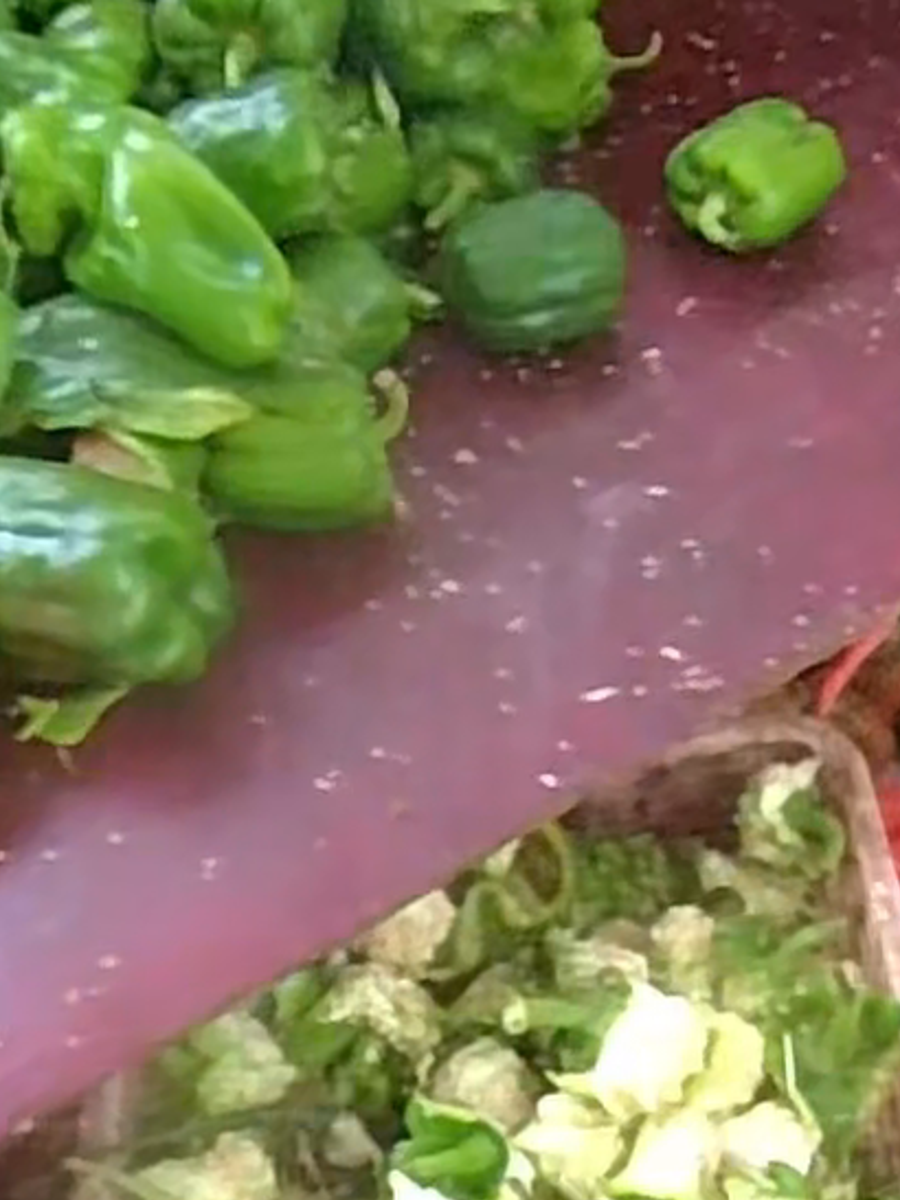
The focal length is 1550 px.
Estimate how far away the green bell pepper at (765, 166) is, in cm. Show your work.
Edge pixels: (679, 220), (836, 133)
Real size ~ 10.0 cm
Apparent size = sqrt((836 - 679)**2 + (220 - 133)**2) = 179 px
Depth = focal length * real size / apparent size = 1550 * 10.0 / 179 = 86.6 cm
